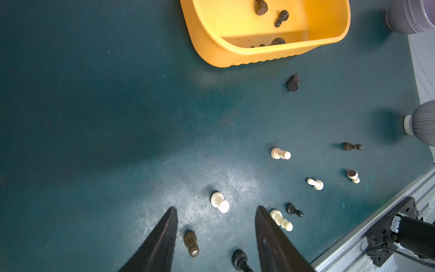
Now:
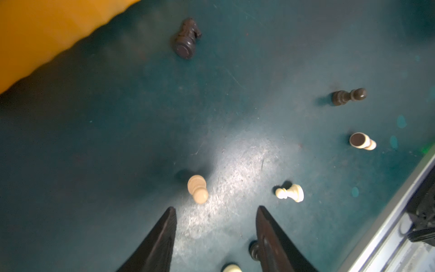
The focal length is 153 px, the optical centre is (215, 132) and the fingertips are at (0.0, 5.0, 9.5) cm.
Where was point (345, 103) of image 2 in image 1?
[350, 150]
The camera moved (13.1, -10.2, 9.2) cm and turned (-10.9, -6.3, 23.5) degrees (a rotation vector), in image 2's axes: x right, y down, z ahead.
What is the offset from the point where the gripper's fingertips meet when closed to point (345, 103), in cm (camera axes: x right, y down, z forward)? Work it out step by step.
Same point in image 1: (350, 150)
Lens distortion: small
With the camera's turn undone = (350, 150) rotated by (10.9, 6.3, -23.5) degrees = (377, 54)
Disparity in y = 54 - 103 = -49 px
Pixels from centre = 54 - 132 = -78 px
Depth = (focal length × move down - pixels from centre × move ahead) / disparity = (153 × (-10.2) - (-78) × 9.2) / (-49) = (-1560.6 - (-717.6)) / (-49) = -843 / (-49) = 17.2 cm
Right of the camera ≈ 14.7 cm
Down from the camera ≈ -3.1 cm
From the fingertips = (right, down, depth) - fingertips = (14.7, -3.1, 17.2) - (0.0, 5.0, 9.5) = (14.7, -8.1, 7.7) cm
If I closed now, would that point be between the fingertips? no
